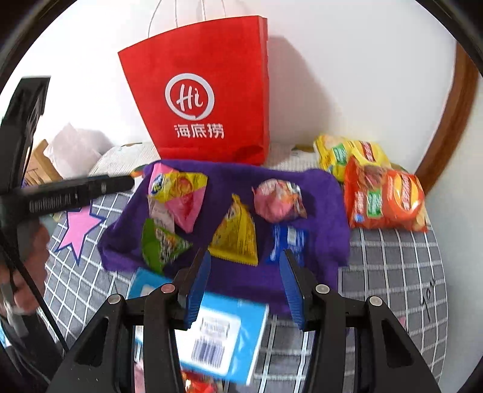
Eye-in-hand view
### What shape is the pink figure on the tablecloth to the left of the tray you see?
A star

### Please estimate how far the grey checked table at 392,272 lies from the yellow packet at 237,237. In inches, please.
9.8

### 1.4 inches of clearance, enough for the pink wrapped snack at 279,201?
Nope

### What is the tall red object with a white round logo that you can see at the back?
A shopping bag

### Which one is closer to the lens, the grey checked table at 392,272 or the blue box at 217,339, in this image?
blue box

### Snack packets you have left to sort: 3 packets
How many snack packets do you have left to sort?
3 packets

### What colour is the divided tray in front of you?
The divided tray is purple.

